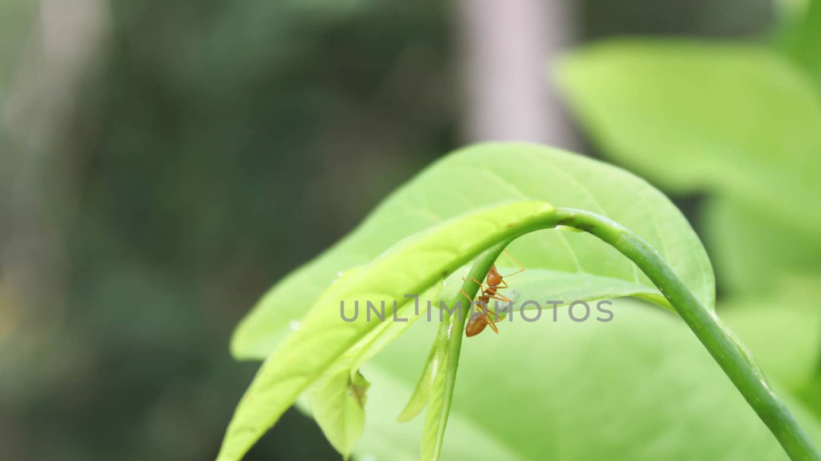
How far does the red ant seen at column 486, row 297 extend at its longest? About 1.1 cm
what is distance of the red ant seen at column 486, row 297 to the camera About 13.7 cm
